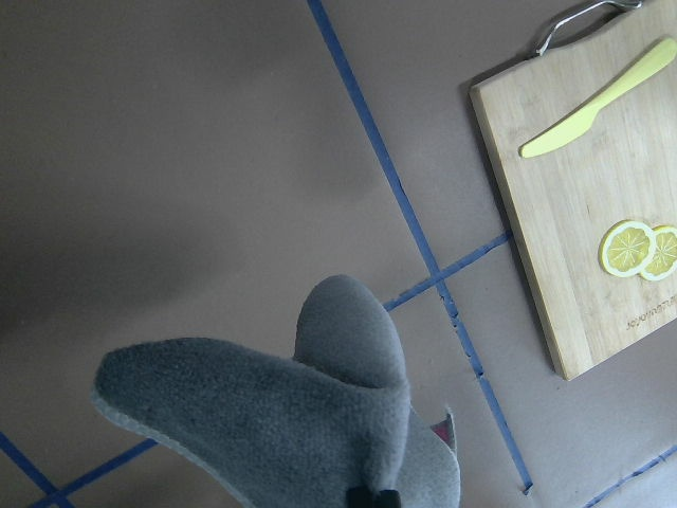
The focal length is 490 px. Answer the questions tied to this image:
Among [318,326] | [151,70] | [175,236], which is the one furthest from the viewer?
[175,236]

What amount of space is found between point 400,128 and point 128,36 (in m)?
0.219

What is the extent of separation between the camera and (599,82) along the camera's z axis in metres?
0.435

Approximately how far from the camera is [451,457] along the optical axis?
0.212 m

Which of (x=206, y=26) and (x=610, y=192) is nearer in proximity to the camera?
(x=206, y=26)

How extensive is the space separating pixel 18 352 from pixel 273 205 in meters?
0.234

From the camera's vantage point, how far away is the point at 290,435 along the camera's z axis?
0.165 m

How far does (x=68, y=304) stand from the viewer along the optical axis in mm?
390

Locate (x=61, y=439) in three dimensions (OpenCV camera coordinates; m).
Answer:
(-0.237, 0.156, 0.419)

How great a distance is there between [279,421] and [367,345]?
5.8 cm

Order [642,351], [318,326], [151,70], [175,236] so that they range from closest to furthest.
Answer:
[318,326] → [151,70] → [175,236] → [642,351]

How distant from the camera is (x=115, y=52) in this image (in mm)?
350

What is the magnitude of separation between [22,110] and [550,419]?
587 mm

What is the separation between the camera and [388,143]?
1.378 feet

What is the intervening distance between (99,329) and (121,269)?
5.5 centimetres

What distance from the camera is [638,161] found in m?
0.470

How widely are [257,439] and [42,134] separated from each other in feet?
0.995

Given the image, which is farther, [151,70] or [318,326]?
[151,70]

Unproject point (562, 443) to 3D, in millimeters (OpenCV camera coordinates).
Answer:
(261, 219, 575)

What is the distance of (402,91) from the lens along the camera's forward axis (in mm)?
411

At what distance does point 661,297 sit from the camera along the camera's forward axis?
52.7 centimetres

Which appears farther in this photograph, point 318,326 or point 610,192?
point 610,192

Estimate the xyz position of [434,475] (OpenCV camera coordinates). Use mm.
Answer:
(40, 91, 204)
